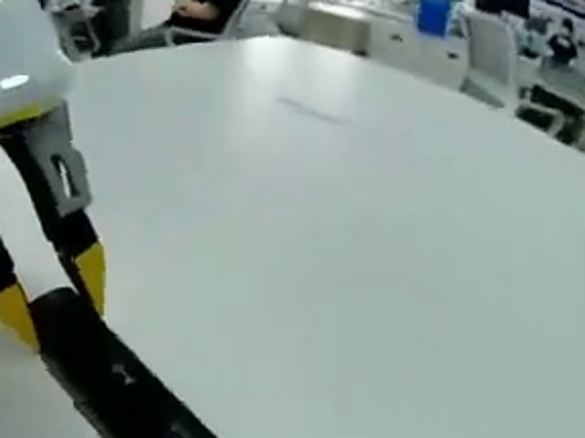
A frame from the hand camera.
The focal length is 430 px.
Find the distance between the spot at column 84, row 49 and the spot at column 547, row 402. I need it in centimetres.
~262.6 cm

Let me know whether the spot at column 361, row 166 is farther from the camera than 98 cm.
no

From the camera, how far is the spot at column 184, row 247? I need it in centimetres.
~32.1 cm

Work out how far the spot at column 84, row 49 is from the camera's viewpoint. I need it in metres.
~2.185 m

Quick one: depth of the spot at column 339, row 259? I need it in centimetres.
~34.1 cm

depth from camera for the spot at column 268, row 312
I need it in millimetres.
~278 mm

